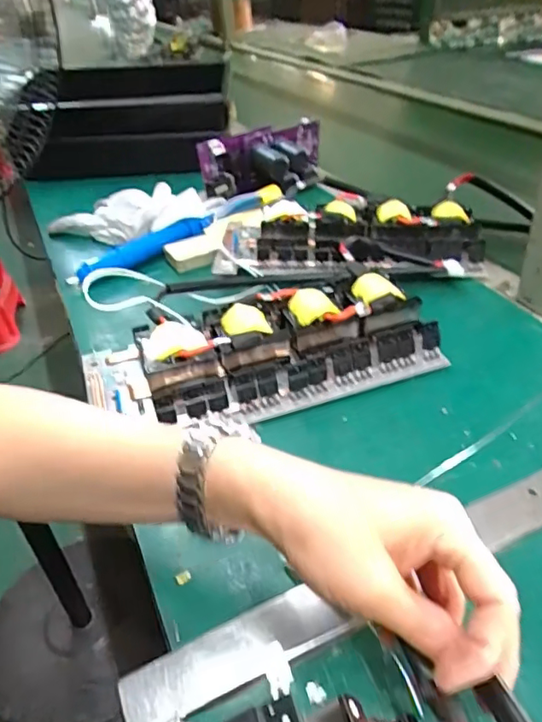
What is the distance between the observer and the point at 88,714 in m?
0.94

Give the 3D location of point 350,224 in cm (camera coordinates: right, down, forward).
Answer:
(8.6, -14.8, 60.7)

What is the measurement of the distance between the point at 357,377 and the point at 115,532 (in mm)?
985

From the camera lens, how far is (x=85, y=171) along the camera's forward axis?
96.0cm

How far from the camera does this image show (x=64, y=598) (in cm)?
109.4

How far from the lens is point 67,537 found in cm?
123.1

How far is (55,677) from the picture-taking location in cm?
101.1

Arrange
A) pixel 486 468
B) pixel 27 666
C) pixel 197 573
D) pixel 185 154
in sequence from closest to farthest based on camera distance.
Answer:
pixel 197 573 < pixel 486 468 < pixel 185 154 < pixel 27 666

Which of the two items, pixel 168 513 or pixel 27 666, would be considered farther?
pixel 27 666

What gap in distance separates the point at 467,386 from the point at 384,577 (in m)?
0.26

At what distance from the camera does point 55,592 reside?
111.0 centimetres

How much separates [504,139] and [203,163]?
2.853 feet

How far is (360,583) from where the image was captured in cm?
23.1

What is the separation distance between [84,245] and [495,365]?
1.731ft

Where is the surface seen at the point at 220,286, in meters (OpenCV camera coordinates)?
(-0.051, -0.075, 0.562)

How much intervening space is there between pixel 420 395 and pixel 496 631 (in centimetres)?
23.1

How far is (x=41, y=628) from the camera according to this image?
1.08 meters

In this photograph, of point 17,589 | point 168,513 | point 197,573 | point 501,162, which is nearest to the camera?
point 168,513

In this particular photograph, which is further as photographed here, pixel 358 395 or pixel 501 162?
pixel 501 162

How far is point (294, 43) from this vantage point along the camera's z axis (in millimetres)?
2474

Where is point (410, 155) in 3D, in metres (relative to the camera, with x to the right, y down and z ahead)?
(0.359, -0.526, 1.430)

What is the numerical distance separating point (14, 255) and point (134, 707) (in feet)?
8.85

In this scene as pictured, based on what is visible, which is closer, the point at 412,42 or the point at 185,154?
the point at 185,154
